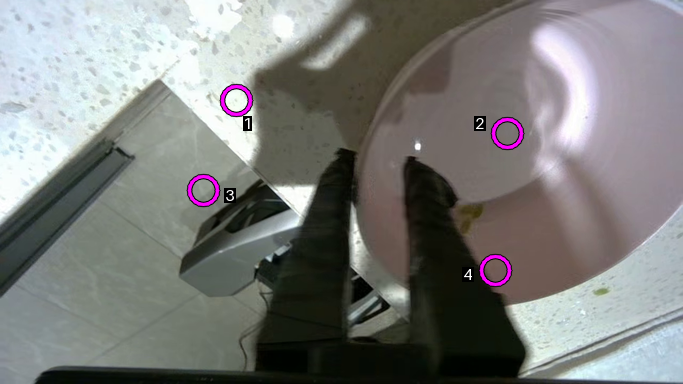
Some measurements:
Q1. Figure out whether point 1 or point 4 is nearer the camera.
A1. point 1

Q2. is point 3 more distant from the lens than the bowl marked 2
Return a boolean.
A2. true

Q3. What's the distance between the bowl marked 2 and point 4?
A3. 0.066 meters

